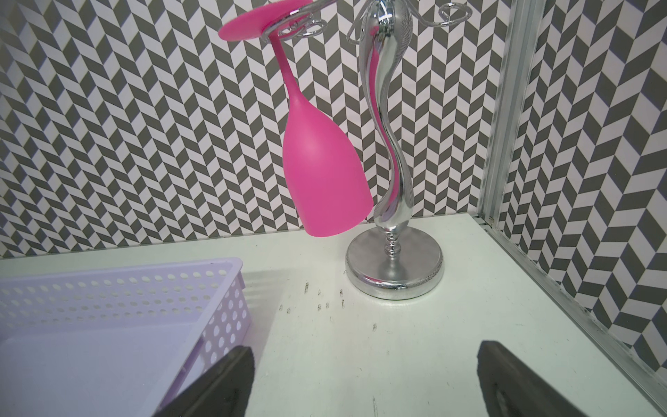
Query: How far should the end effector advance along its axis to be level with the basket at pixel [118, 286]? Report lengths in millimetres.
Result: 144 mm
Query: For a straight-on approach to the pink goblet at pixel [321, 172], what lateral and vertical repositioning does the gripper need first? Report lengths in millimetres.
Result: 28 mm to the left, 28 mm up
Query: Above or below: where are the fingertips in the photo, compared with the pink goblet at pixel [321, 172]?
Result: below
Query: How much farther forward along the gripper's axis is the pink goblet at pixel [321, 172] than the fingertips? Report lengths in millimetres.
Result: 144 mm
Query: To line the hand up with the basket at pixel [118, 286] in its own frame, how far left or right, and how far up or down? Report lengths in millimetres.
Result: 273 mm to the left, 98 mm down
